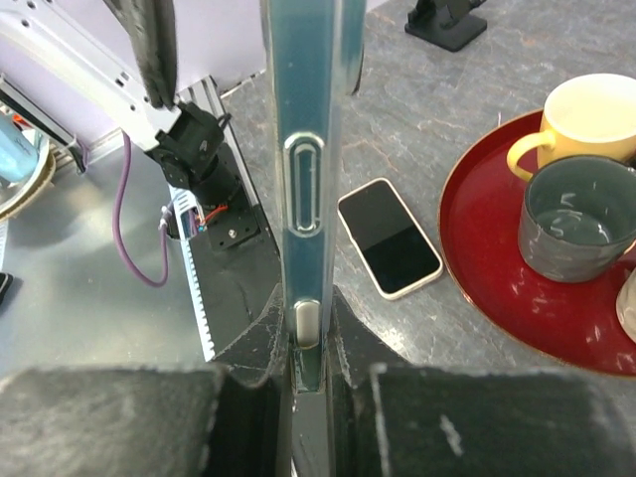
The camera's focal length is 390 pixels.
whats closer to the camera the spot at pixel <152, 236> or the spot at pixel <606, 104> -> the spot at pixel <606, 104>
whats closer to the camera the spot at pixel <242, 376> or the spot at pixel <391, 81> -> the spot at pixel <242, 376>
whats closer to the camera the spot at pixel <428, 99> or the spot at pixel <582, 299> -> the spot at pixel <582, 299>
